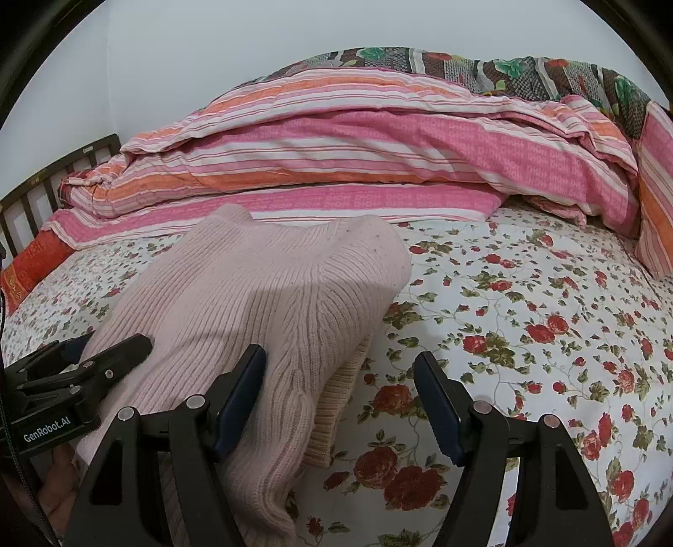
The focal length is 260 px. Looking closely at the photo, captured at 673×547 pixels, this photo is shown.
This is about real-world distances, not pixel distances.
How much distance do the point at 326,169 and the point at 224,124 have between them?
0.631ft

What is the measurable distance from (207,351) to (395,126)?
0.322m

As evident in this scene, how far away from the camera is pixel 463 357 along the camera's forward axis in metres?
0.137

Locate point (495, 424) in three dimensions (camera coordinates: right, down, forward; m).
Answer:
(0.047, 0.042, 0.061)

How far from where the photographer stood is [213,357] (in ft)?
0.374

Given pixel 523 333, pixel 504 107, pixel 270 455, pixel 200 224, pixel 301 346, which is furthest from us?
pixel 504 107

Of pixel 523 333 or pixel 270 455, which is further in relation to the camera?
pixel 523 333

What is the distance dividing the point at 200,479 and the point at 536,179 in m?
0.422

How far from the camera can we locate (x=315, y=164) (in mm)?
346

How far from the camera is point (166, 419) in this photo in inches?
2.46

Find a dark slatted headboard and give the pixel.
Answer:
[46, 181]

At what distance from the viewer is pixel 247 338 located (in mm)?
121

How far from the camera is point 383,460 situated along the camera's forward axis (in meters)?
0.095

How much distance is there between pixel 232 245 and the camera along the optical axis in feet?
0.686

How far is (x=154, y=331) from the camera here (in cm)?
13.2

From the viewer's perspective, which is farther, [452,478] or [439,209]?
[439,209]

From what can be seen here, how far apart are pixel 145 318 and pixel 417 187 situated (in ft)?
1.151

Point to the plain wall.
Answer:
(210, 55)

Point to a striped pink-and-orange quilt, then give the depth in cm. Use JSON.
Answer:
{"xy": [358, 160], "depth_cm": 33.2}

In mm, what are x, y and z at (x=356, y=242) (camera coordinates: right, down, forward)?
(9, -26, 152)
